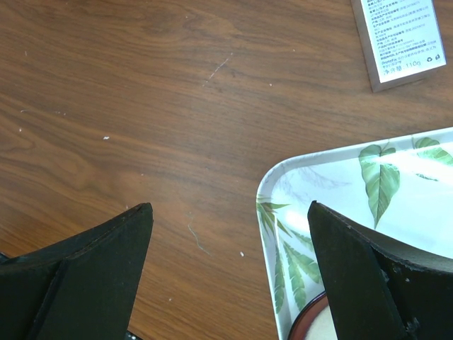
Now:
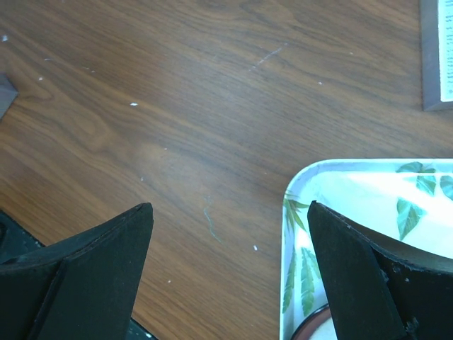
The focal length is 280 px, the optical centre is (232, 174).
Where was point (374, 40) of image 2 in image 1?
[312, 33]
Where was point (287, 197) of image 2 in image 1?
[258, 201]
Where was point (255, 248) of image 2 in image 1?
[242, 254]
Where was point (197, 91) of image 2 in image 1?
[160, 115]
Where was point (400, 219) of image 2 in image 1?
[372, 203]
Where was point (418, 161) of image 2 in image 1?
[375, 143]
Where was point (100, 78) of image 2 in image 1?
[72, 119]
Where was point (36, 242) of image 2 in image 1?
hidden
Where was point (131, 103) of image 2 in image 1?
[103, 137]
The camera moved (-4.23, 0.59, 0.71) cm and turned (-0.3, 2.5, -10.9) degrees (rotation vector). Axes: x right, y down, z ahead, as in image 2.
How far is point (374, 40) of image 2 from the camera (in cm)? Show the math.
Match in image 1: (312, 33)
Lens distortion: small
With the camera's turn undone = (312, 33) rotated by (0.3, -2.5, 10.9) degrees = (324, 49)
Disparity in x = 324 − 374 = -50 px
Pixels from centre = 324 − 232 = 92 px
Depth = (focal length × move right − pixels from centre × move ahead) / disparity = (280 × (-4.23) − 92 × 0.71) / (-50) = (-1184.4 − 65.32) / (-50) = -1249.72 / (-50) = 25.0 cm
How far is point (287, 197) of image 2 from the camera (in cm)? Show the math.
Match in image 1: (258, 201)
Lens distortion: small
With the camera's turn undone = (258, 201) rotated by (0.3, -2.5, 10.9) degrees = (240, 203)
Disparity in x = 240 − 287 = -47 px
Pixels from centre = 240 − 232 = 8 px
Depth = (focal length × move right − pixels from centre × move ahead) / disparity = (280 × (-4.23) − 8 × 0.71) / (-47) = (-1184.4 − 5.68) / (-47) = -1190.08 / (-47) = 25.3 cm
